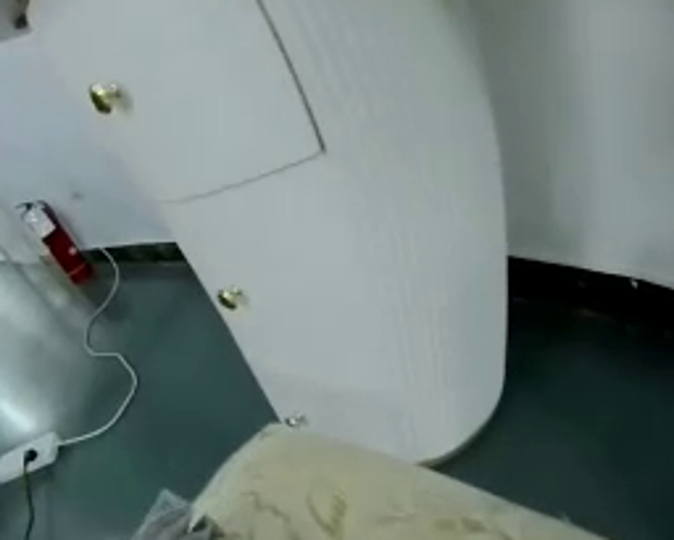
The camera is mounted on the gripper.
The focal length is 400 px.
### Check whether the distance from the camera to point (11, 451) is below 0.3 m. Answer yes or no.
No.

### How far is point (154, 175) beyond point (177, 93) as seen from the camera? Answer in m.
0.046 m.

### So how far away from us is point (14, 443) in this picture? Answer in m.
0.835 m.

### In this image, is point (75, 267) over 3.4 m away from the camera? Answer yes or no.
No.

